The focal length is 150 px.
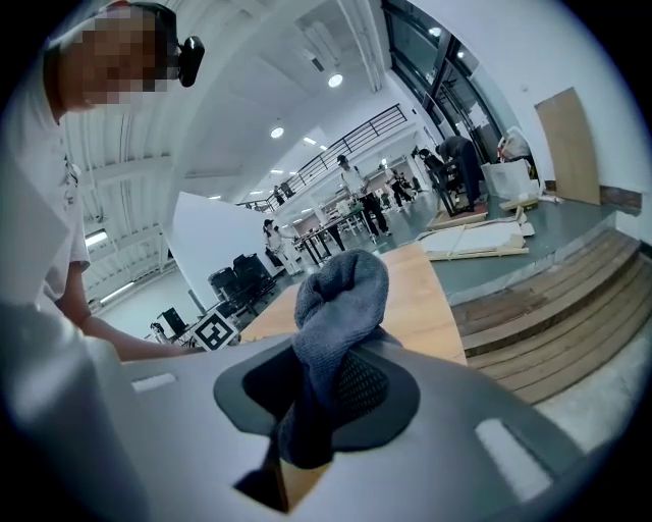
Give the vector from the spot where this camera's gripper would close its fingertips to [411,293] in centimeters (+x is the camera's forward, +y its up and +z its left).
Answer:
(32.9, -5.7, -28.0)

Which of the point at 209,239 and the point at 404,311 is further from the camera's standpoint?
the point at 209,239

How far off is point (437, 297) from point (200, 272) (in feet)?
12.992

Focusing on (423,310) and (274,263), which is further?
(274,263)

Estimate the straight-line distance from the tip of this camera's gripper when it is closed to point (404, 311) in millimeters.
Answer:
376

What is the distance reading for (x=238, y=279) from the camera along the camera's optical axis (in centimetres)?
317.2

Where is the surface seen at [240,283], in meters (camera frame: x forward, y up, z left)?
(3.169, -0.584, 1.837)

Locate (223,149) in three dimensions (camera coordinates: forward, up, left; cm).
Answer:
(513.0, 467.5, 430.0)

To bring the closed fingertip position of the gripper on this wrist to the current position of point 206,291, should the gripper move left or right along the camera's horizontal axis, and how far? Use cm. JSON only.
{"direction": "left", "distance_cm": 257.6}

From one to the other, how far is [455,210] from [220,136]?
301.49 inches

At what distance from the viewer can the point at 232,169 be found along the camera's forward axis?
6669 millimetres

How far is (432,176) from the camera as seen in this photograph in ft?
5.742

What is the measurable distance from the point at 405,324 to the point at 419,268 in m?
0.272

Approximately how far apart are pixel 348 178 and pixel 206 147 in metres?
6.261

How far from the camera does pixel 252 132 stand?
5.017m

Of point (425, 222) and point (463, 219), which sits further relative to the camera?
point (425, 222)

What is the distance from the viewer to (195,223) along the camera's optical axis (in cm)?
309.0

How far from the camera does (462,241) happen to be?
119.5 centimetres

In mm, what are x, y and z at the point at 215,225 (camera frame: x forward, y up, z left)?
(3632, 864, 2922)

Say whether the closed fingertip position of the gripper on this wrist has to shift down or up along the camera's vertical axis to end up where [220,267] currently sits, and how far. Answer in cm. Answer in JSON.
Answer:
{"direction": "down", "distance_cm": 19.4}

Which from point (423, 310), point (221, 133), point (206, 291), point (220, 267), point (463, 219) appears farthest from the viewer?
point (221, 133)

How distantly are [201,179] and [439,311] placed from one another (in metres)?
9.232

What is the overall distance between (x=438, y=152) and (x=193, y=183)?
362.42 inches

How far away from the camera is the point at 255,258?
146.81 inches

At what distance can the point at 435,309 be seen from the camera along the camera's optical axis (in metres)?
0.324

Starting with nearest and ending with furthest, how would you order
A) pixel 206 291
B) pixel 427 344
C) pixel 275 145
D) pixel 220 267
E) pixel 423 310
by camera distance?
pixel 427 344, pixel 423 310, pixel 206 291, pixel 220 267, pixel 275 145

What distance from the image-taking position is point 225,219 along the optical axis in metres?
4.026
